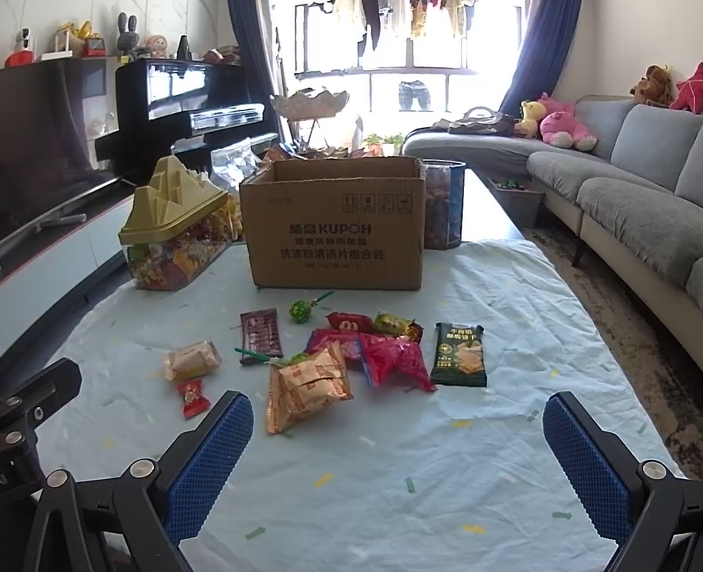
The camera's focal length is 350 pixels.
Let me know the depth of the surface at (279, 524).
0.20 m.
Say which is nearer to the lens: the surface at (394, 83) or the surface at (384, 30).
The surface at (384, 30).
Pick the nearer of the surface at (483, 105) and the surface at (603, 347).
The surface at (603, 347).
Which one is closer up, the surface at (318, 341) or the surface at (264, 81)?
The surface at (318, 341).
